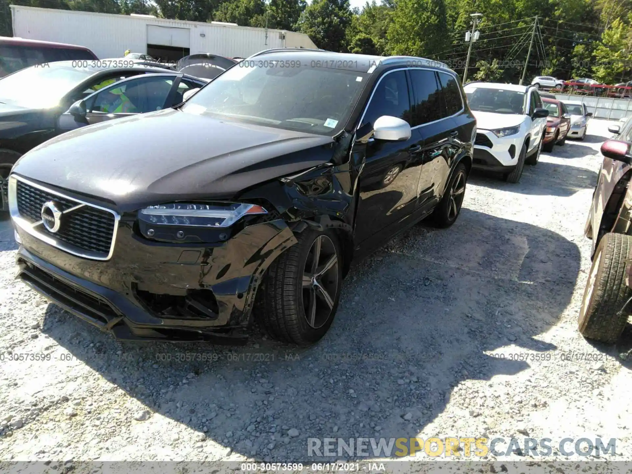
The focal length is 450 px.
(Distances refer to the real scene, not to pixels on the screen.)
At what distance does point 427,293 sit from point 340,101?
1.86 meters

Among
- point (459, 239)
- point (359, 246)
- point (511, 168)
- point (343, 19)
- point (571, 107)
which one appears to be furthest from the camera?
point (343, 19)

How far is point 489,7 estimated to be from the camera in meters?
60.0

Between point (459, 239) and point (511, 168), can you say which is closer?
point (459, 239)

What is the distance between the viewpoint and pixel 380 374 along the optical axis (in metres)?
2.90

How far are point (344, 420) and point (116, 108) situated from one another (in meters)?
4.63

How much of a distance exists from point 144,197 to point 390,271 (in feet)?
8.89

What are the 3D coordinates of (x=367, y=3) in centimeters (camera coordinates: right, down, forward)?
(883, -3974, 7644)

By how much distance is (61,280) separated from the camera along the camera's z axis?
2.54 meters

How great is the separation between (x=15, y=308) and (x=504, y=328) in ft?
12.1

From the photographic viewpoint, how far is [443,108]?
4.88 meters

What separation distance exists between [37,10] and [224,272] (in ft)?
130

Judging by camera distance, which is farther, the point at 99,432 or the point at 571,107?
the point at 571,107

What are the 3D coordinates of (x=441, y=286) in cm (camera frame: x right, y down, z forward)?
(117, 46, 421)

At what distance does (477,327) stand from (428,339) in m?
0.52

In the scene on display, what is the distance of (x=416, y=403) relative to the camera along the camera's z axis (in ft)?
8.83

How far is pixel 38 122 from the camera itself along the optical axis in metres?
4.96

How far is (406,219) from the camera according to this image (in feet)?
14.2

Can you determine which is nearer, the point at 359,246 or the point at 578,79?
the point at 359,246

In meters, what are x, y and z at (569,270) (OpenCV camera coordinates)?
(2.73, 0.36, 4.83)

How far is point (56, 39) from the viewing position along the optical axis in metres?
34.1

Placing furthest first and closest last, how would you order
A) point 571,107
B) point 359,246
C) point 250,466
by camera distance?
point 571,107 → point 359,246 → point 250,466

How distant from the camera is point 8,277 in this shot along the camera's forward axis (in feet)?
12.0
